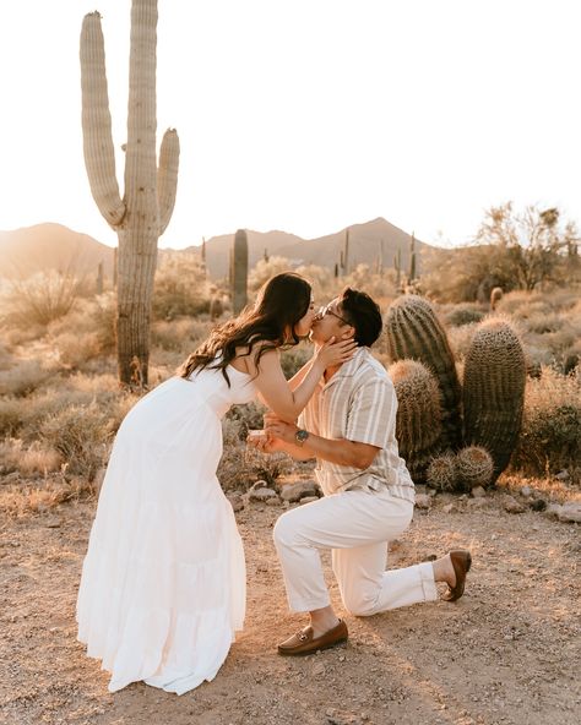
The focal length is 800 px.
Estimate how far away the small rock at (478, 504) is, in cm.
652.3
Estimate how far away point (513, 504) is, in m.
6.334
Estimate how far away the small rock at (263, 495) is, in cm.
687.5
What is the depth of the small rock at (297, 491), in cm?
688.7
